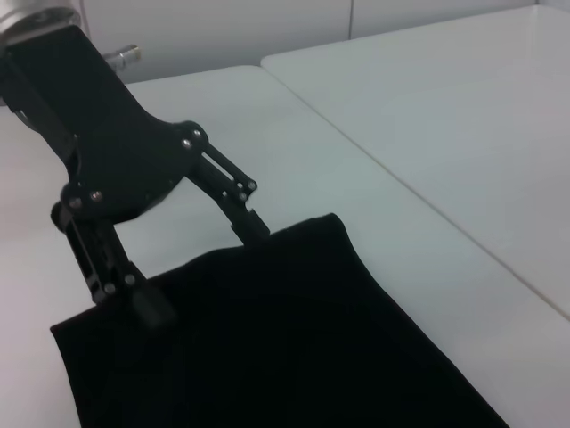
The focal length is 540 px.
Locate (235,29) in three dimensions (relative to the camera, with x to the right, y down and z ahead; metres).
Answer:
(-0.082, -0.277, 0.813)

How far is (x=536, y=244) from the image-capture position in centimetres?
47.0

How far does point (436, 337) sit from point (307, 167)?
0.802 feet

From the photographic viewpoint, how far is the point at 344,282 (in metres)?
0.42

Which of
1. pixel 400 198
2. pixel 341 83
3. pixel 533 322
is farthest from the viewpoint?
pixel 341 83

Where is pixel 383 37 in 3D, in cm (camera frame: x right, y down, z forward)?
(15.2, -28.9, 88.3)

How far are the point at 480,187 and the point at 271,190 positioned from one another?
0.21 m

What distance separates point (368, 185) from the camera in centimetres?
54.2

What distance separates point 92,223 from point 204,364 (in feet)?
0.46

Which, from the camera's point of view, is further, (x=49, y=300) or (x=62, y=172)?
(x=62, y=172)

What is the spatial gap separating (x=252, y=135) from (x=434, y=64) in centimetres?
33.2

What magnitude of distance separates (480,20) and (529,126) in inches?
15.19

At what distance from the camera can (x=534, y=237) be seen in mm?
478

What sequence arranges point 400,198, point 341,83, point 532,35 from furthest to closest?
1. point 532,35
2. point 341,83
3. point 400,198

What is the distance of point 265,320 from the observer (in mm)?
391

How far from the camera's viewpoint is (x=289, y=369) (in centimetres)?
36.1

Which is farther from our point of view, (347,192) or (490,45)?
(490,45)

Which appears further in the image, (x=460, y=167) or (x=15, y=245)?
(x=460, y=167)

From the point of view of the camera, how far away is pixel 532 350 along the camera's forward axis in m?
0.38

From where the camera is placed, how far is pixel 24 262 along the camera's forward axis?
1.467 feet

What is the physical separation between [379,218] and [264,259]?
12.3cm

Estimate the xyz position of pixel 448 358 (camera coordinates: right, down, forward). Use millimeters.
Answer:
(108, 98, 371)

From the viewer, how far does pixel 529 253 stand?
0.46 metres
